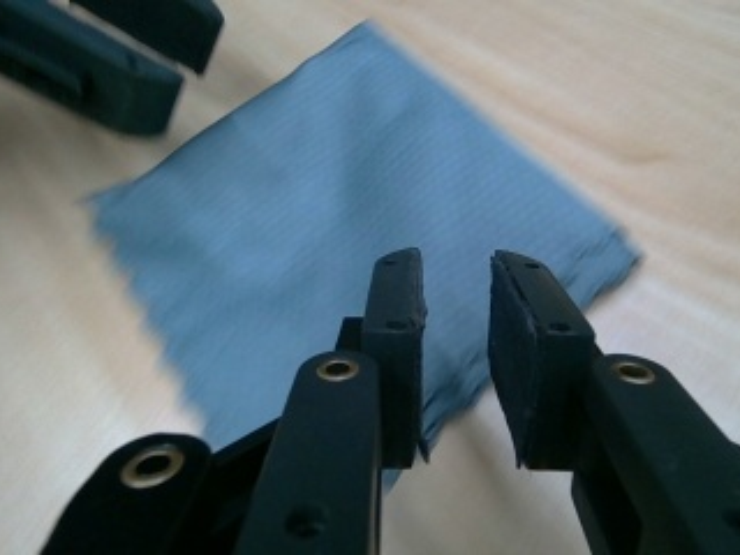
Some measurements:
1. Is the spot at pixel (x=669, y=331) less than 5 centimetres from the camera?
no
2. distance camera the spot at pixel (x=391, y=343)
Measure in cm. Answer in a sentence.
From where the picture was taken, the spot at pixel (x=391, y=343) is about 7.3 centimetres away.
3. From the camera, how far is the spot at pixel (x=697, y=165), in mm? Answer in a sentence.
The camera sees the spot at pixel (x=697, y=165) at a depth of 154 millimetres.
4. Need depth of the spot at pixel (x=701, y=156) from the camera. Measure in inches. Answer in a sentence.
Looking through the camera, the spot at pixel (x=701, y=156) is about 6.1 inches away.
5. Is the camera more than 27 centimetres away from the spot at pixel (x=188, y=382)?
no
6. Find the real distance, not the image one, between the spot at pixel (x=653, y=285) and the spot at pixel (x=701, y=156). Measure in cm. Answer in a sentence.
Taking depth into account, the spot at pixel (x=653, y=285) and the spot at pixel (x=701, y=156) are 5.6 centimetres apart.
